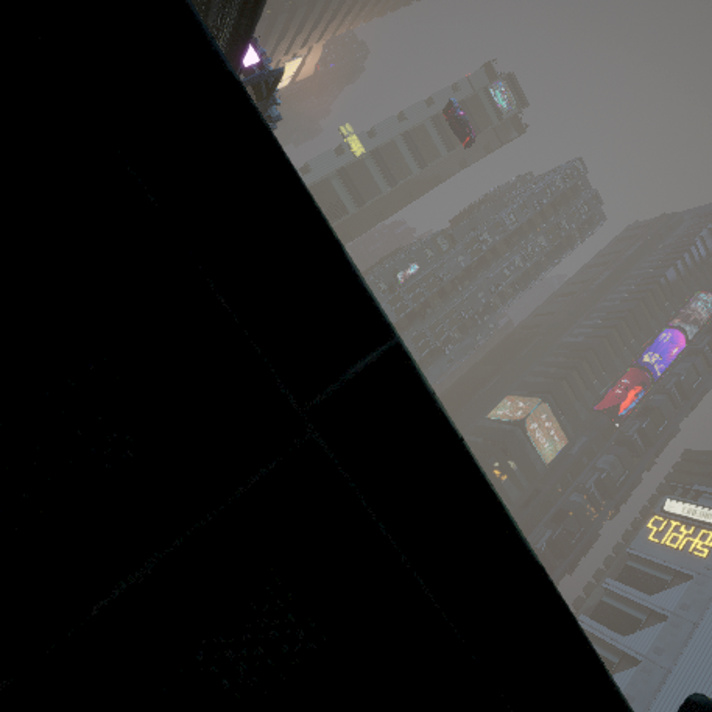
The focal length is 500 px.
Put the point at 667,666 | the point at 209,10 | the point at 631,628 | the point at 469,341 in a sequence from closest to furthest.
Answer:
the point at 209,10
the point at 667,666
the point at 631,628
the point at 469,341

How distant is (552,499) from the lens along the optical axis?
72.2 meters

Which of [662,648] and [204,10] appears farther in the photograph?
[662,648]

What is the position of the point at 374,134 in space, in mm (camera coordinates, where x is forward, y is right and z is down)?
(70226, 2982, -31797)

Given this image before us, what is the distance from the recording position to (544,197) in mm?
75464

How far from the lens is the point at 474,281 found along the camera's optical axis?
7147 cm

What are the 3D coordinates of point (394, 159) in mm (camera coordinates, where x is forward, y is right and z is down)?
(68164, 5716, -27407)

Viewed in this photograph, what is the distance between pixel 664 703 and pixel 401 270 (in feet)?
179

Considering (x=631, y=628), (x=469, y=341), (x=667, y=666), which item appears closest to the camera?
(x=667, y=666)

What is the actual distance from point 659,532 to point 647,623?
12998mm

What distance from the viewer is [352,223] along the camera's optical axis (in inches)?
2688

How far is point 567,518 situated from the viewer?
69.5m

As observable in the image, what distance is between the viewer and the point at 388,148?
2669 inches

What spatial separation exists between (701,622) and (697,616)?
0.84m

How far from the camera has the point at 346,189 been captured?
213 ft

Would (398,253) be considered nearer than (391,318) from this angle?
No

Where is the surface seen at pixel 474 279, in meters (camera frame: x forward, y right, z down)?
(71.46, 17.60, -11.22)

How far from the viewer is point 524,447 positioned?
7379 centimetres

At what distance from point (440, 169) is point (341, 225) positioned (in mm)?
19326

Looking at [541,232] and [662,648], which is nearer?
[662,648]

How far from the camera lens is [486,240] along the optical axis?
70.9 metres

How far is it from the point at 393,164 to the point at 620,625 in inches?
2540

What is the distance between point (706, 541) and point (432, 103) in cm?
7029
